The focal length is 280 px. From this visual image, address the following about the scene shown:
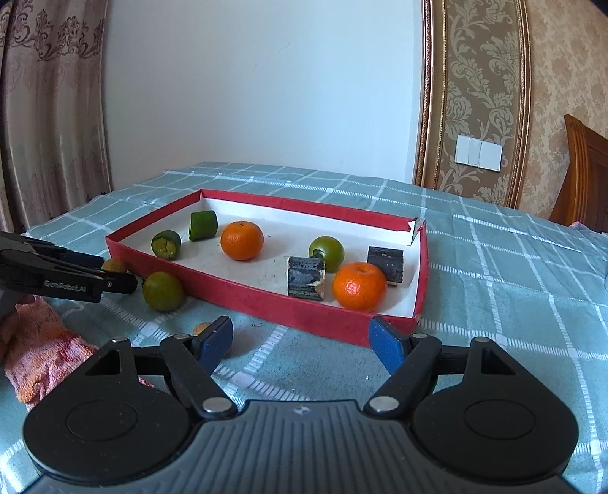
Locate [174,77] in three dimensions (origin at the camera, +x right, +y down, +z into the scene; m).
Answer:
(-0.463, -0.639, 0.818)

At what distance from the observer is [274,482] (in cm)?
3.5

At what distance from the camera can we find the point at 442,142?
2.394 ft

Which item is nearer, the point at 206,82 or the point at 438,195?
the point at 438,195

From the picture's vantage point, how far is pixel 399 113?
31.10 inches

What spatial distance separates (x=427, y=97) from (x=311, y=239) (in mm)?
651

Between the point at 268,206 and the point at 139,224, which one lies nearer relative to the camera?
the point at 139,224

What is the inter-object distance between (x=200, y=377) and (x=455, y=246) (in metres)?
0.36

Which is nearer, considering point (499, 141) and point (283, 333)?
point (283, 333)

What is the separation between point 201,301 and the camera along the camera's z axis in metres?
0.23

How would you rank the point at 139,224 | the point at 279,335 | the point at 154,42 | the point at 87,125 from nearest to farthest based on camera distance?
the point at 279,335
the point at 139,224
the point at 154,42
the point at 87,125

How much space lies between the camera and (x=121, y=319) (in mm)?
200

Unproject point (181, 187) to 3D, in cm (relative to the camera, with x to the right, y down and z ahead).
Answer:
(-25.1, -13.6, 54.5)

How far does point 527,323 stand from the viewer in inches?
7.89

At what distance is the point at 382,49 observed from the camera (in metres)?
0.70

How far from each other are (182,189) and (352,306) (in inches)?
17.91

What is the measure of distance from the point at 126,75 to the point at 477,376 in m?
1.30

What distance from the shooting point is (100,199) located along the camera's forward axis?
49.7cm

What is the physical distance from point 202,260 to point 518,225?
0.54m

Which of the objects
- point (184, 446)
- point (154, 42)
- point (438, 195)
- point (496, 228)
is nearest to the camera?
point (184, 446)

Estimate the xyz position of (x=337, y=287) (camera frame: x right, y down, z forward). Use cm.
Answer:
(2.8, 2.7, 21.9)

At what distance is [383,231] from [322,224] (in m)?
0.08

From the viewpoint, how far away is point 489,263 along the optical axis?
11.81 inches
